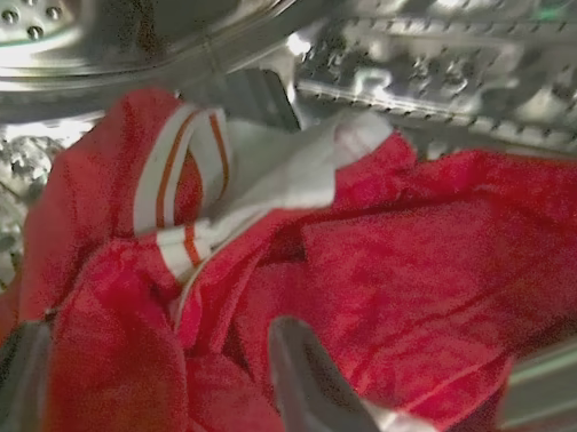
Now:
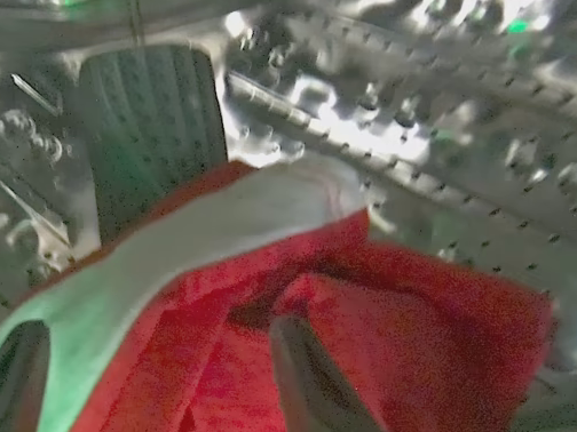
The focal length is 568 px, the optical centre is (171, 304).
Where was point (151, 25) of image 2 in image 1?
[226, 61]
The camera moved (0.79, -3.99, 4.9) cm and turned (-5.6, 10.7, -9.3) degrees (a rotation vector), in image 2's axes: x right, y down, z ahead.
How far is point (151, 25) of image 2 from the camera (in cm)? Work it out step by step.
Same point in image 1: (226, 61)
Lens distortion: small
With the camera's turn undone = (226, 61) rotated by (5.6, -10.7, 9.3) degrees = (165, -1)
Shift in y = -1 - 25 = -26 px
Pixels from centre = -1 - 304 = -305 px
Depth = (focal length · move down - pixels from centre · move ahead) / shift = (568 · (-3.99) - (-305) · 4.9) / (-26) = (-2266.32 - (-1494.5)) / (-26) = -771.82 / (-26) = 29.7 cm
